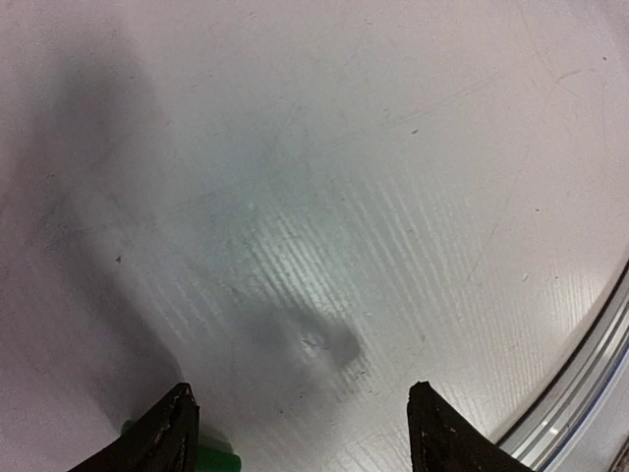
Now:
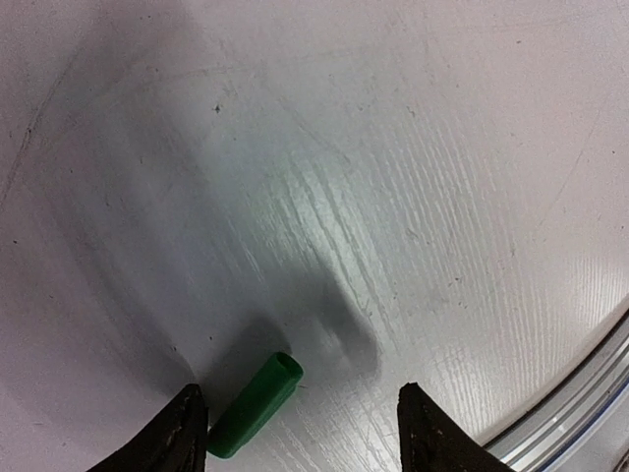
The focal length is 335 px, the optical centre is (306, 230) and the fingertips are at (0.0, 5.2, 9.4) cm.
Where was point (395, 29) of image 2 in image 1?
[273, 155]
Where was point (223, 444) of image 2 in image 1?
out of view
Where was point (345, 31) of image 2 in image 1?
[223, 169]
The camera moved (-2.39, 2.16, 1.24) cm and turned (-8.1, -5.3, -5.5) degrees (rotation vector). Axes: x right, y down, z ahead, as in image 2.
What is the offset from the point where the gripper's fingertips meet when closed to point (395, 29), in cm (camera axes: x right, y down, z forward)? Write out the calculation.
Match in image 1: (273, 155)
Lens distortion: too large to triangulate
Depth ≈ 8.3 cm
Right of the camera ≈ 2.6 cm
Down from the camera ≈ -5.9 cm
Offset = (right, down, depth) − fingertips = (2.6, -5.9, 8.3) − (0.0, 5.2, 9.4) = (2.6, -11.1, -1.1) cm
Would the fingertips close on that exact spot? no
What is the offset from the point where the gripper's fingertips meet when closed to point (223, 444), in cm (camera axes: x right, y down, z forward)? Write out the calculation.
Match in image 1: out of view, so can't triangulate
Depth ≈ 9.2 cm
Right of the camera ≈ -2.7 cm
Down from the camera ≈ 7.0 cm
Offset = (right, down, depth) − fingertips = (-2.7, 7.0, 9.2) − (0.0, 5.2, 9.4) = (-2.7, 1.8, -0.2) cm
Would the fingertips close on that exact spot? maybe
